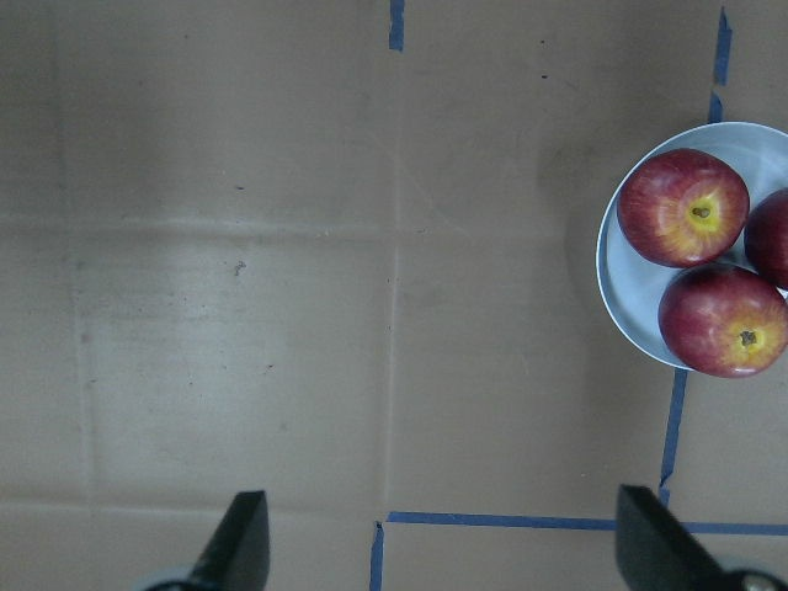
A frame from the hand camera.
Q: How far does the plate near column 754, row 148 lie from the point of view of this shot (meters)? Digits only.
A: 0.414
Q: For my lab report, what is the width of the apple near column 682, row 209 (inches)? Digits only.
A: 3.1
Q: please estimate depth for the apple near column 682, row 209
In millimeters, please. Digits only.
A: 362
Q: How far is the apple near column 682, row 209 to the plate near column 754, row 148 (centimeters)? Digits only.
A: 10.8
